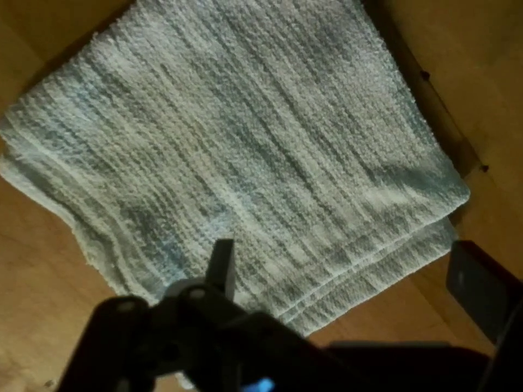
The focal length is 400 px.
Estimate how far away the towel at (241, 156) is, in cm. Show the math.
True size ≈ 20.2 cm
Edges: (83, 251), (395, 64)
Size in pixels = √((395 - 83)² + (251 - 64)²) = 364 px
Distance = focal length · true size / size in pixels = 400 · 20.2 / 364 = 22.2 cm
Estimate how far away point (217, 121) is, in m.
0.212
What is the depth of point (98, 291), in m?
0.250
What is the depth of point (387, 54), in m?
0.205
